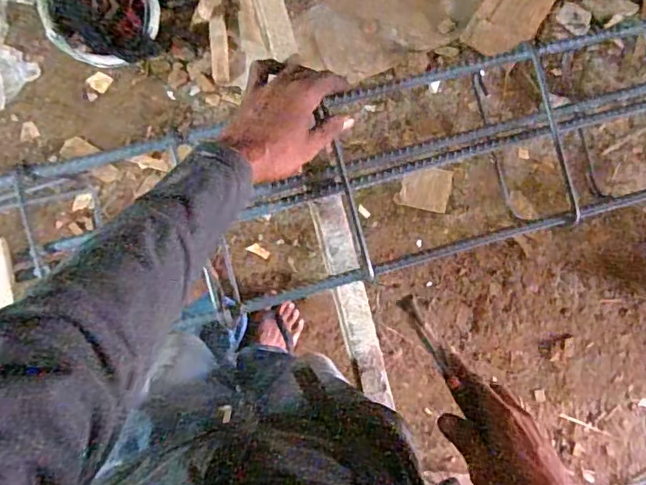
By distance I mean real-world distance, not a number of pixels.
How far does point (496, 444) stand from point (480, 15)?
1.195 metres

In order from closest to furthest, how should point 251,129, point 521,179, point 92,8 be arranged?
point 251,129, point 92,8, point 521,179

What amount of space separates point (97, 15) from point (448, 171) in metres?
0.879

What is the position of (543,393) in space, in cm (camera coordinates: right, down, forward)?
(56.1, 38.3, 130.0)

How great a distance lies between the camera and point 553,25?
1363 mm

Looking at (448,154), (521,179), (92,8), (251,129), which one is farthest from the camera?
(521,179)

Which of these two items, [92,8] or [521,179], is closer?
[92,8]

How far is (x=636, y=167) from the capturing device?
4.298 ft

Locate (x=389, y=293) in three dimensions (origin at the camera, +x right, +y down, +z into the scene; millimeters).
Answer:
(171, 129, 1331)

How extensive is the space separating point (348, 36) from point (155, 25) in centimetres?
45.3

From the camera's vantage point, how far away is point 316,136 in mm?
516

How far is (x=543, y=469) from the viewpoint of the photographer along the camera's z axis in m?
0.420

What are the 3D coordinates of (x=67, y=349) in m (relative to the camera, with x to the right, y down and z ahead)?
(-0.139, 0.059, 0.320)

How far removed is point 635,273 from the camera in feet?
4.244

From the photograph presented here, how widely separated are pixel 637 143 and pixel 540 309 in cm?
52.0

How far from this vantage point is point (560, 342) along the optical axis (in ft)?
4.289

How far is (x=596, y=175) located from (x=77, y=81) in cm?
134.7

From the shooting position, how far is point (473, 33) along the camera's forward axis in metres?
1.324

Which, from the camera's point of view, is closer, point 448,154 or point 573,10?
point 448,154

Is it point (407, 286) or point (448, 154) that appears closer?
point (448, 154)

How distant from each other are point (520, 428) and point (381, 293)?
2.895 ft

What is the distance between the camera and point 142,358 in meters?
0.368

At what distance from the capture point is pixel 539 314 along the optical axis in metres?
1.310
